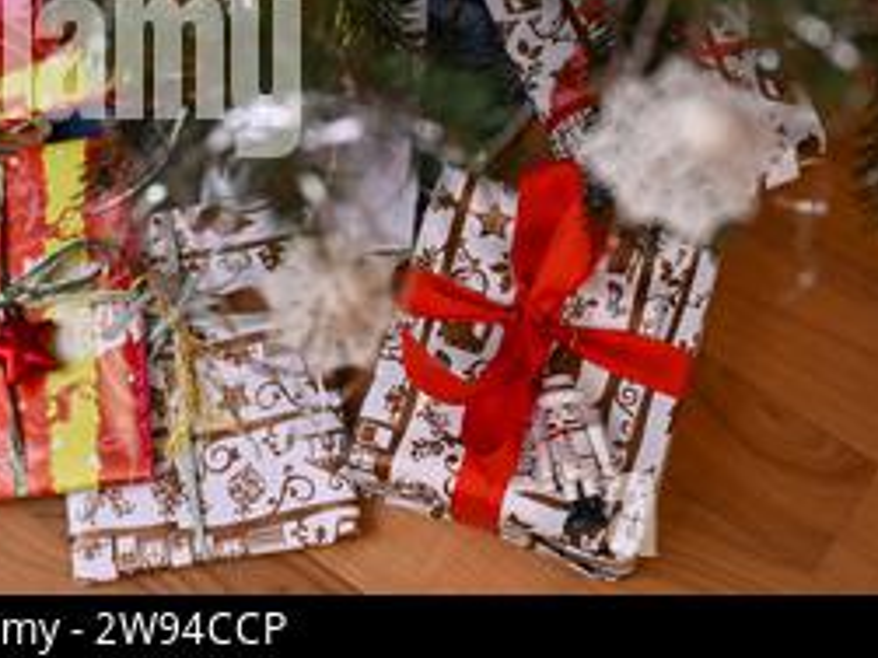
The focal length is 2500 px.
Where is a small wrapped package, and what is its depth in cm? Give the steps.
Pixel: (533, 372)
Opposite edges: (519, 544), (554, 162)
Span in pixels = √((554 − 519)² + (544 − 162)²) = 384 px
True span ≈ 18.3 cm
Depth = focal length × true span ÷ span in pixels = 2500 × 18.3 ÷ 384 = 119.1 cm
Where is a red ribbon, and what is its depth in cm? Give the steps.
Pixel: (526, 337)
Opposite edges: (459, 519), (582, 173)
Span in pixels = √((582 − 459)² + (519 − 173)²) = 367 px
True span ≈ 17.4 cm
Depth = focal length × true span ÷ span in pixels = 2500 × 17.4 ÷ 367 = 118.5 cm
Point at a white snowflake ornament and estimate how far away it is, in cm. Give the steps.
Pixel: (680, 148)
Opposite edges: (592, 131), (767, 169)
Span in pixels = √((767 − 592)² + (169 − 131)²) = 179 px
True span ≈ 6.2 cm
Depth = focal length × true span ÷ span in pixels = 2500 × 6.2 ÷ 179 = 86.6 cm
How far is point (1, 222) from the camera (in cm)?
124.7
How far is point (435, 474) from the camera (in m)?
1.199
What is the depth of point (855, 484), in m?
1.223
